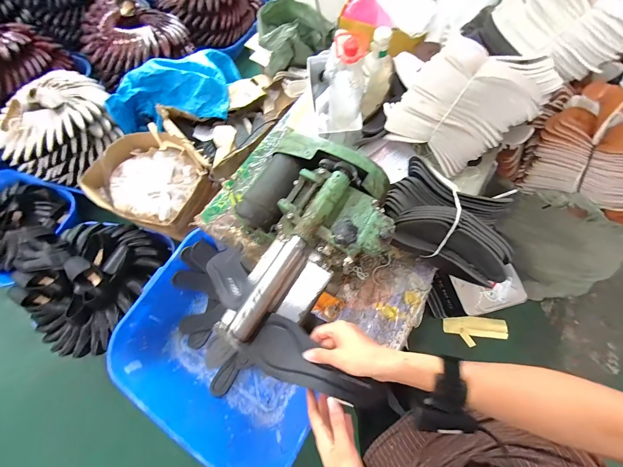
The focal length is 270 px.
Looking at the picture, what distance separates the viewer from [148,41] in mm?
1326

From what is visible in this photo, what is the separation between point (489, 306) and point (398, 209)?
2.137 feet

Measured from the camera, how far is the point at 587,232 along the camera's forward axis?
86.7 cm

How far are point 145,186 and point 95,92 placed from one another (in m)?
0.604

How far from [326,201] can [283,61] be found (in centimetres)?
93.9

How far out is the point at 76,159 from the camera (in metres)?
1.275

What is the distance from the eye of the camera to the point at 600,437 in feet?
0.795

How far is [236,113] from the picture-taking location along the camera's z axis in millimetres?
1270

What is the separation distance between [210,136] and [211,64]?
0.406 meters

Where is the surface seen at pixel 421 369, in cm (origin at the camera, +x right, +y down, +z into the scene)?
(13.3, 16.4, 32.4)

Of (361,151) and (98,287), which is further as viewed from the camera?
(98,287)

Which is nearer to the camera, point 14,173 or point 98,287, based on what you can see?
point 98,287

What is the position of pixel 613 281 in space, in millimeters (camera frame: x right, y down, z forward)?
(1491, 239, 1325)

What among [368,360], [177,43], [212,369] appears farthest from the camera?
[177,43]

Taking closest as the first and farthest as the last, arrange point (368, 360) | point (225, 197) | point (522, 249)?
1. point (368, 360)
2. point (225, 197)
3. point (522, 249)

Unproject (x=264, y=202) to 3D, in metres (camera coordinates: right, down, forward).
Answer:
(-0.091, -0.061, 0.529)

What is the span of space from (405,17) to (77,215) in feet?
5.436

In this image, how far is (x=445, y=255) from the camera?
561mm

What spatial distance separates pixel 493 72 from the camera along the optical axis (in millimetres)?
571

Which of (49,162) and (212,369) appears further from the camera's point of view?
(49,162)

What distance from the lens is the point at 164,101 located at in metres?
1.217

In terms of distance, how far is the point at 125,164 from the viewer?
3.834ft

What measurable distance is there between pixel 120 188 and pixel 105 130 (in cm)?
38.7
